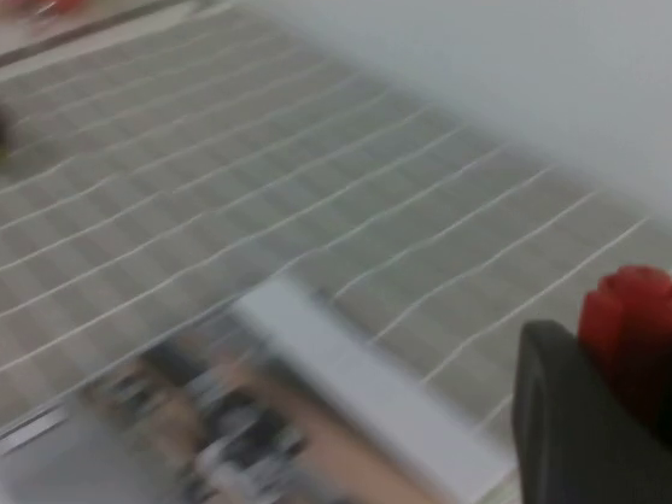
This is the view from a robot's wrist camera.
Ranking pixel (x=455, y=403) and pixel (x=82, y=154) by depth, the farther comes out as pixel (x=82, y=154).
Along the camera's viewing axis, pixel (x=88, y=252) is 59.0cm out.
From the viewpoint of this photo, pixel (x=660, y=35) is 54.4cm away.
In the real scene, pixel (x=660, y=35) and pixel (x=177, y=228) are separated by 40.4cm, point to point.
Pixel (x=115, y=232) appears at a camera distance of 60.8cm.
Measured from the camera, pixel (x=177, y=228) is 61.1cm away.
